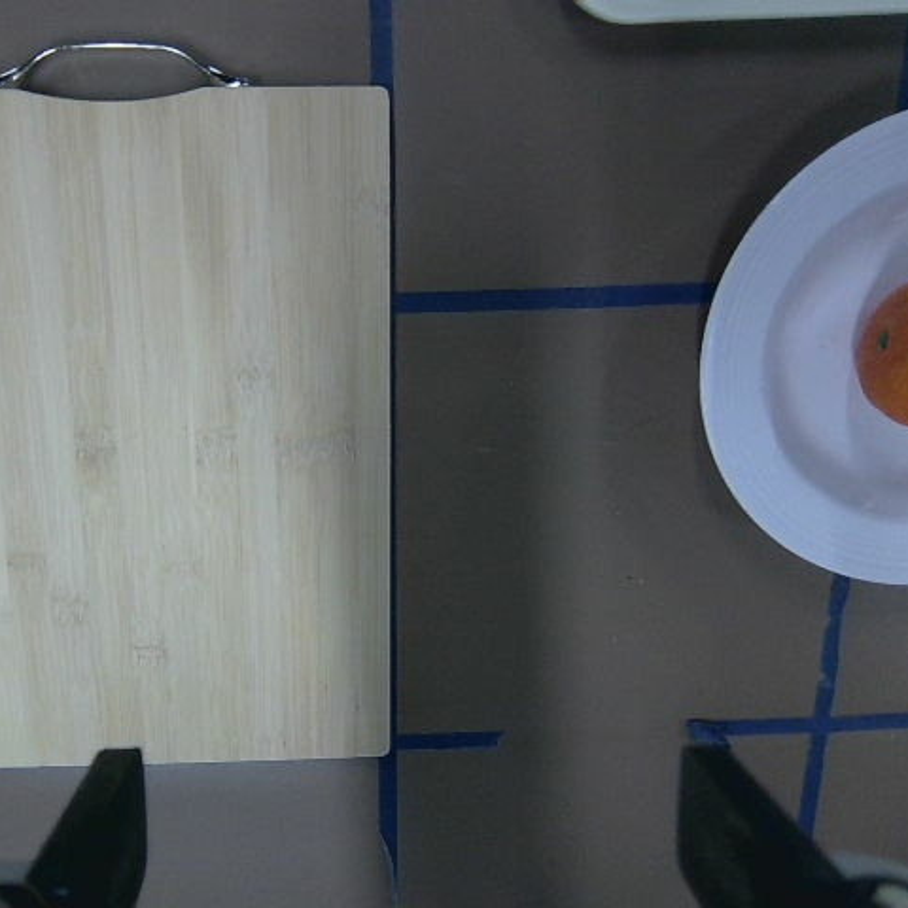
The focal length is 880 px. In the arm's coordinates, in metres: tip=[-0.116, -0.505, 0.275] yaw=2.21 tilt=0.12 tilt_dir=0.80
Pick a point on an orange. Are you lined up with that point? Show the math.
Orange: pixel (895, 349)
Going straight down, the gripper lands at: (354, 451)
Offset right in the picture ≈ 0.251 m
Offset up in the picture ≈ 0.044 m
Picture right, in the arm's axes = (cos(yaw), sin(yaw)) = (cos(2.21), sin(2.21)) = (-0.597, 0.803)
Picture up, in the arm's axes = (-sin(yaw), cos(yaw)) = (-0.803, -0.597)
Move = offset right * picture right + offset up * picture up = 0.251 * (-0.597, 0.803) + 0.044 * (-0.803, -0.597) = (-0.185, 0.175) m
Target = tip + move = (-0.116, -0.505) + (-0.185, 0.175) = (-0.301, -0.330) m
Length of the move = sqrt((-0.185)^2 + 0.175^2) = 0.255 m
Lined up (within 0.02 m)? 0.255 >= 0.02, so no
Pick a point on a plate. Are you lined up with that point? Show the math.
Plate: pixel (837, 481)
Going straight down, the gripper lands at: (354, 451)
Offset right in the picture ≈ 0.235 m
Offset up in the picture ≈ -0.021 m
Picture right, in the arm's axes = (cos(yaw), sin(yaw)) = (cos(2.21), sin(2.21)) = (-0.597, 0.803)
Picture up, in the arm's axes = (-sin(yaw), cos(yaw)) = (-0.803, -0.597)
Move = offset right * picture right + offset up * picture up = 0.235 * (-0.597, 0.803) + (-0.021) * (-0.803, -0.597) = (-0.123, 0.201) m
Target = tip + move = (-0.116, -0.505) + (-0.123, 0.201) = (-0.239, -0.304) m
Length of the move = sqrt((-0.123)^2 + 0.201^2) = 0.236 m
Lined up (within 0.02 m)? 0.236 >= 0.02, so no
